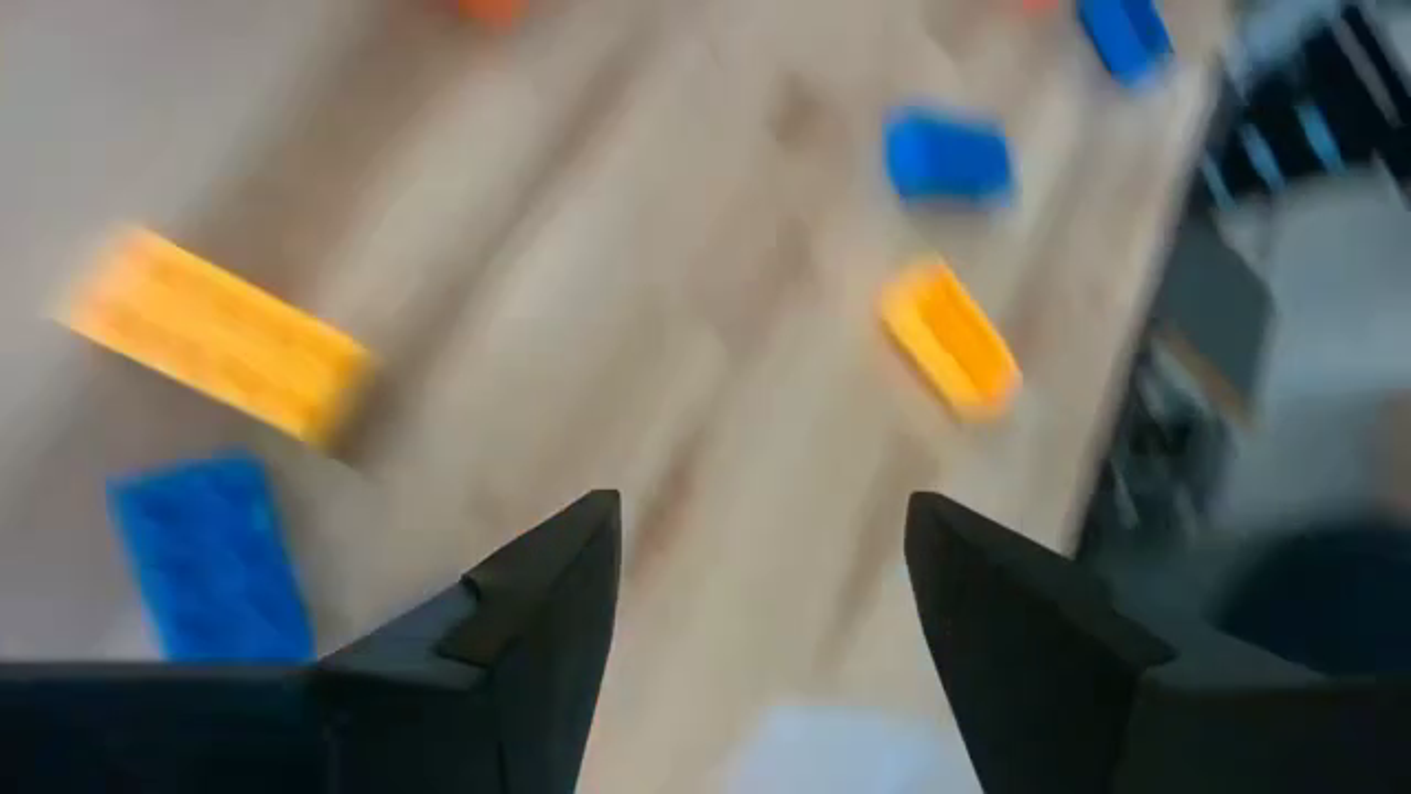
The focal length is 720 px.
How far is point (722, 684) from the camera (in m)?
0.278
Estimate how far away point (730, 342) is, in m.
0.292
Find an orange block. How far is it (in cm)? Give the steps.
Position in the image: (933, 316)
Opposite edges: (920, 368), (984, 318)
Size in pixels = sqrt((984 - 920)^2 + (368 - 318)^2) = 81 px
Actual size: about 3.9 cm
Distance = focal length * actual size / size in pixels = 720 * 3.9 / 81 = 34.7 cm
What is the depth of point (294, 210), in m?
0.222
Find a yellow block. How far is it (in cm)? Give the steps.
Position in the image: (159, 305)
Opposite edges: (194, 386), (246, 283)
Size in pixels = sqrt((246 - 194)^2 + (386 - 283)^2) = 115 px
Actual size: about 3.1 cm
Distance = focal length * actual size / size in pixels = 720 * 3.1 / 115 = 19.4 cm
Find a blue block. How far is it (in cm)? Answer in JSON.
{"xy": [192, 508], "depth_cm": 19.4}
